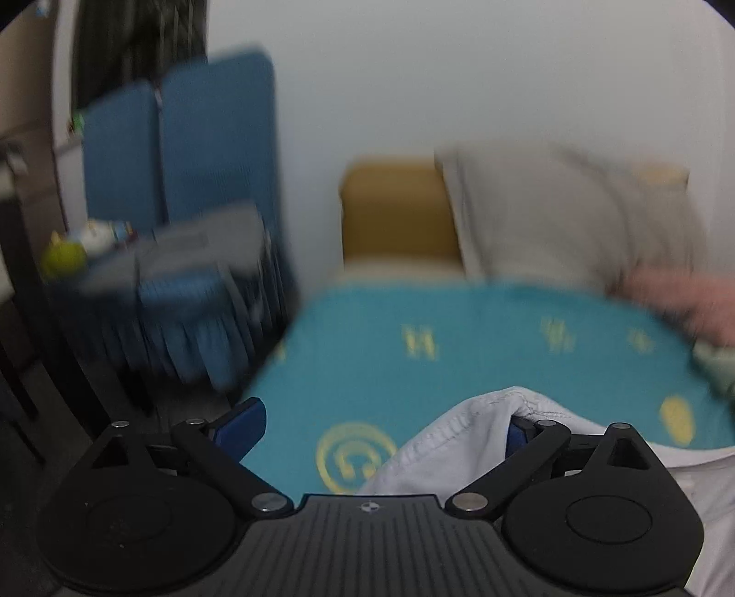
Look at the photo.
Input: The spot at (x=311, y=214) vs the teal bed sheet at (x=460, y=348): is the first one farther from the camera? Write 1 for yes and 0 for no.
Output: 1
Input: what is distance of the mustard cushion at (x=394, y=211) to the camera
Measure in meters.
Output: 0.671 meters
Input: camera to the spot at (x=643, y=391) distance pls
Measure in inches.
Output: 12.9 inches
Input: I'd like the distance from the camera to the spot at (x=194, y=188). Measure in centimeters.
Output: 82.6 centimeters
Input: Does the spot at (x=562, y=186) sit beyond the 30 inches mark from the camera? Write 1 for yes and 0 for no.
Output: 0
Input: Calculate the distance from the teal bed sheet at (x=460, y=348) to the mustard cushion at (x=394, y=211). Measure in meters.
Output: 0.373 meters
